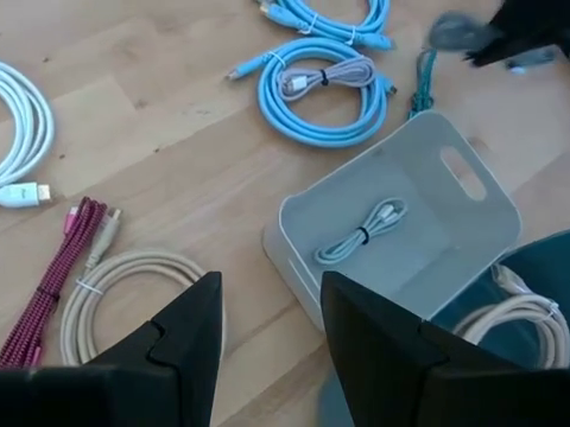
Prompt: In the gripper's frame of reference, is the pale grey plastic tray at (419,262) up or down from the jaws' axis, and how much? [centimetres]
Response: Shift 12.1 centimetres down.

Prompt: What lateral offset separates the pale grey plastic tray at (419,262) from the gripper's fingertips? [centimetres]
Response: Estimate: 17.7 centimetres right.

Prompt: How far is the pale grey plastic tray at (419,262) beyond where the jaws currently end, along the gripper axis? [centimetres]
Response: Something like 25.4 centimetres.

